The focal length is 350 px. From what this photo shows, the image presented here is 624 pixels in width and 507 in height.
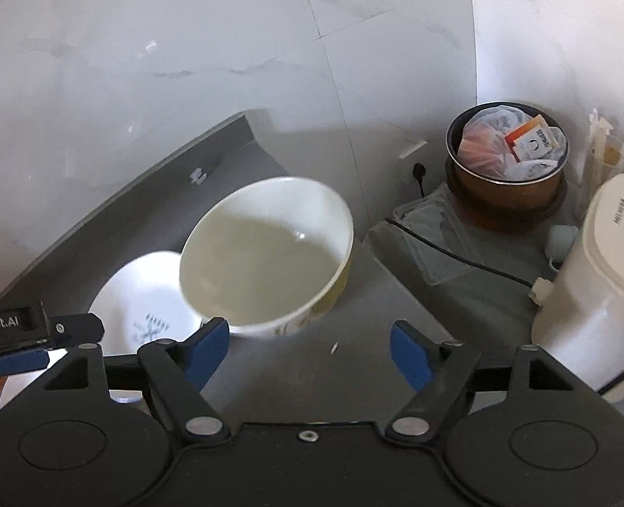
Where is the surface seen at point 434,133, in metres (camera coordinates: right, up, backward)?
(0.290, 0.282, -0.764)

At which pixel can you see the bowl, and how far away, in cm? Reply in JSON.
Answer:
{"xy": [266, 257], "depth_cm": 35.6}

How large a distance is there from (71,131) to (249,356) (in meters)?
0.38

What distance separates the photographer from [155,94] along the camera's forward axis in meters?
0.42

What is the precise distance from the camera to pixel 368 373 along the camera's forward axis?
278 mm

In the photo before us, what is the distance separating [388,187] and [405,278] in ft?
0.88

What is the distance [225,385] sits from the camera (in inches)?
12.02

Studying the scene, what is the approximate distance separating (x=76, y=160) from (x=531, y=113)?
0.78 m

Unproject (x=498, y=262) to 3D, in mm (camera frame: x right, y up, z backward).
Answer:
(326, -18, -555)

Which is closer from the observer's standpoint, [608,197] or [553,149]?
[608,197]

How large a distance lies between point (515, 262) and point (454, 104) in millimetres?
416

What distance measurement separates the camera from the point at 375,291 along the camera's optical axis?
322 mm

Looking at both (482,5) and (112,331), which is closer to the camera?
(112,331)

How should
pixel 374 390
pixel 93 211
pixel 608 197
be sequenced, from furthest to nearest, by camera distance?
pixel 93 211 → pixel 608 197 → pixel 374 390

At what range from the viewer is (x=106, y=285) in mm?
381

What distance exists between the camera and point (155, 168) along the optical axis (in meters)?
0.48

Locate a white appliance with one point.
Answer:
[610,288]

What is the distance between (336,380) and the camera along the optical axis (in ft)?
0.93

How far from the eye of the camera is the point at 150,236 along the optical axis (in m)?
0.47
